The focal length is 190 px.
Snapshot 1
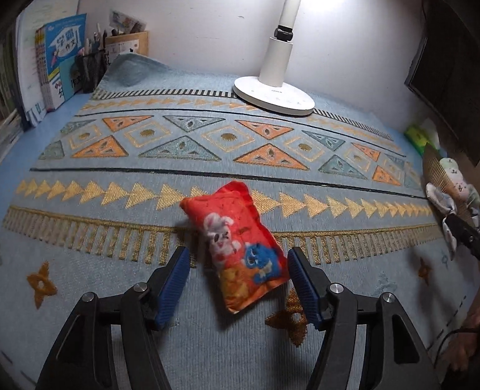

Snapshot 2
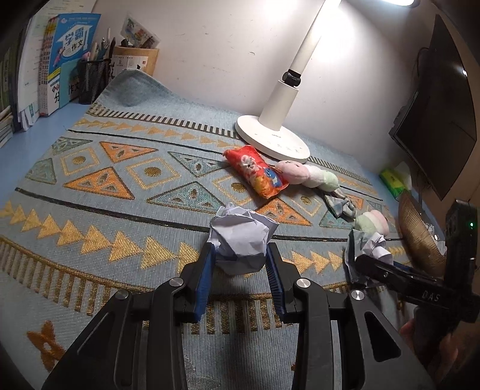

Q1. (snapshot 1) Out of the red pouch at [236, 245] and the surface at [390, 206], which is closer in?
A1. The red pouch at [236, 245].

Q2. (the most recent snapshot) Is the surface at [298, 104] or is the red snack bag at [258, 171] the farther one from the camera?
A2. The surface at [298, 104].

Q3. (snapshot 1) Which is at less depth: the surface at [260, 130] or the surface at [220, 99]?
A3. The surface at [260, 130].

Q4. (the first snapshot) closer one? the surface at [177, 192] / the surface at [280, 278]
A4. The surface at [280, 278].

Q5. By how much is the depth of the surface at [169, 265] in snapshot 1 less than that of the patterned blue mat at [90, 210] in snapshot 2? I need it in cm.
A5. 3.1 cm.

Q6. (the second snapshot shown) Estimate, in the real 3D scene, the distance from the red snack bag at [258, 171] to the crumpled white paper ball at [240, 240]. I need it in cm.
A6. 11.2 cm.

